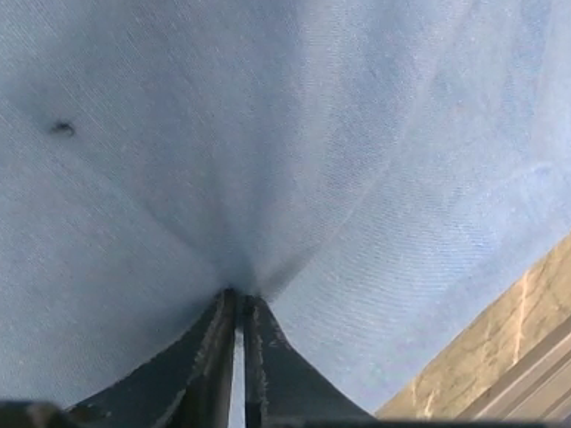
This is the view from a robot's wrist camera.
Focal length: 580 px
I'd like the distance from the camera to the point at x=328, y=247.
Answer: The image puts the point at x=328, y=247 at a depth of 6.0 inches.
Tell me the distance between the camera and the point at x=142, y=111.
Answer: The point at x=142, y=111 lies at roughly 4.3 inches from the camera.
Can you tell how far the point at x=80, y=323 is from the camera?
Answer: The estimated depth of the point at x=80, y=323 from the camera is 5.0 inches.
Estimate how far the point at x=328, y=247 lies from the point at x=288, y=211 in the physical scene.
Answer: A straight line from the point at x=288, y=211 to the point at x=328, y=247 would be 0.8 inches long.
What distance separates the point at x=511, y=182 from the point at x=154, y=101?
Answer: The straight-line distance between the point at x=511, y=182 and the point at x=154, y=101 is 4.5 inches.
Distance of the point at x=288, y=211 from the lens?
Answer: The scene depth at the point at x=288, y=211 is 5.4 inches.
Out of the point at x=511, y=182 and the point at x=154, y=101, which one is the farther away?
Answer: Out of the point at x=511, y=182 and the point at x=154, y=101, the one further from the camera is the point at x=511, y=182.
